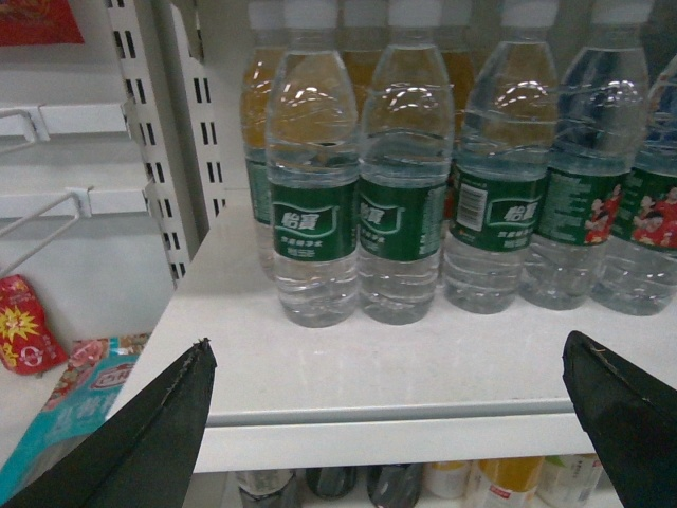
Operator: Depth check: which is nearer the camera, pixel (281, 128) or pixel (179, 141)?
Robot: pixel (281, 128)
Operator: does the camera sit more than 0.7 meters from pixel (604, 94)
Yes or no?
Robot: no
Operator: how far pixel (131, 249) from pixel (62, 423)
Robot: 0.23 meters
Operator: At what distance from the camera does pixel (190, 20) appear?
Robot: 0.45 meters
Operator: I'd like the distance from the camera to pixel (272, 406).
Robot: 0.27 meters
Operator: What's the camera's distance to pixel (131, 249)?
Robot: 0.58 meters
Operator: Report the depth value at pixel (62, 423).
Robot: 0.51 meters
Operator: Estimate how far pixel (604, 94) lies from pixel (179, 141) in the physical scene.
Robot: 0.47 meters
